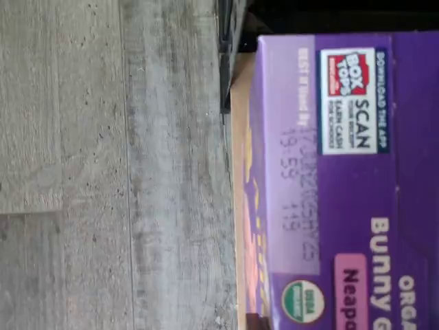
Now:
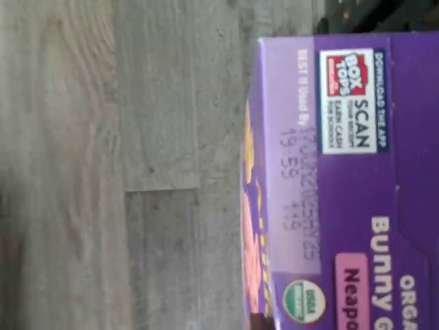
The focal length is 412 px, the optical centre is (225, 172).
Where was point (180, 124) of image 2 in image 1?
[38, 126]
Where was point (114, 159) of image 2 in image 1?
out of view
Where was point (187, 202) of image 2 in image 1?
[45, 228]
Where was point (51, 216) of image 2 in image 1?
out of view
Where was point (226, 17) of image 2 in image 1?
out of view
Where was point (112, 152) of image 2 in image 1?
out of view
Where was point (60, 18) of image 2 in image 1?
out of view
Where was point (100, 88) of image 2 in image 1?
out of view
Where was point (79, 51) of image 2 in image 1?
out of view
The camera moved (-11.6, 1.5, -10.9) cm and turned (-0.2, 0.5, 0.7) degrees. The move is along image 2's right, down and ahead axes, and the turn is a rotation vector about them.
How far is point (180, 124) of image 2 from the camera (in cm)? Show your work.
Same point in image 1: (38, 126)
Lens distortion: small
Corrected for the turn = (38, 126) rotated by (0.2, -0.5, -0.7) degrees = (33, 127)
Shift in x = 33 − 180 = -147 px
Pixels from centre = 33 − 225 = -192 px
Depth = (focal length × move right − pixels from centre × move ahead) ÷ shift = (412 × (-11.6) − (-192) × (-10.9)) ÷ (-147) = (-4779.2 − 2092.8) ÷ (-147) = -6872 ÷ (-147) = 46.7 cm
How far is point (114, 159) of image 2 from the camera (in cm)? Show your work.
Same point in image 1: out of view, so can't triangulate
Estimated depth ≈ 46.6 cm
